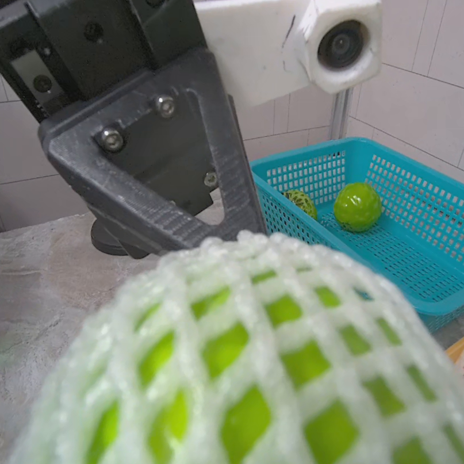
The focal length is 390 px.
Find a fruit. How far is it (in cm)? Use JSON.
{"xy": [358, 208], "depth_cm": 60.5}
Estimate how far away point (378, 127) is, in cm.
83.5
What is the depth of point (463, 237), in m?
0.564
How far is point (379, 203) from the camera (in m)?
0.621
